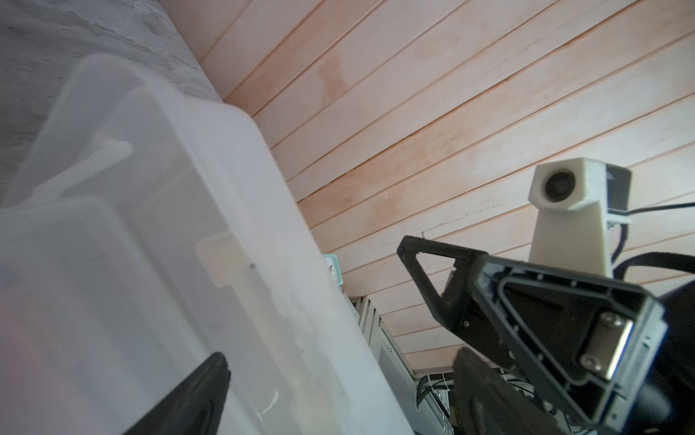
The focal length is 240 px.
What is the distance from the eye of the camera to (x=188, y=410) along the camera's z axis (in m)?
0.070

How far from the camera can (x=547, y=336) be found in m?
0.129

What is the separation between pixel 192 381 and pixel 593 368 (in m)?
0.169

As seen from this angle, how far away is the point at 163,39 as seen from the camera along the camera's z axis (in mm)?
361

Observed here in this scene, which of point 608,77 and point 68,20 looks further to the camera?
point 608,77

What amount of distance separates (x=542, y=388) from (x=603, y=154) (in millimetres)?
459

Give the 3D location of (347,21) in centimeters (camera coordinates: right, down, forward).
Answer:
(1.2, -30.6, 39.2)

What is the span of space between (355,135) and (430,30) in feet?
0.611

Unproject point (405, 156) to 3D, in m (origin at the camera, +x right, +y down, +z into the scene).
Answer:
(0.124, -0.120, 0.463)

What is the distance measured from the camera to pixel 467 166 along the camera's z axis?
44.4cm

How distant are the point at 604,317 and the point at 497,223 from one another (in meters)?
0.403

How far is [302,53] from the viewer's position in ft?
1.400

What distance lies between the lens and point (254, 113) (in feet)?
1.623

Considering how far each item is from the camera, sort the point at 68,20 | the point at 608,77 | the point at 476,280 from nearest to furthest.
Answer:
the point at 476,280, the point at 68,20, the point at 608,77

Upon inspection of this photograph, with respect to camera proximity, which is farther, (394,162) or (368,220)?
(368,220)

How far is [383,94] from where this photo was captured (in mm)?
426

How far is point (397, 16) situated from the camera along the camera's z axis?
0.375 meters
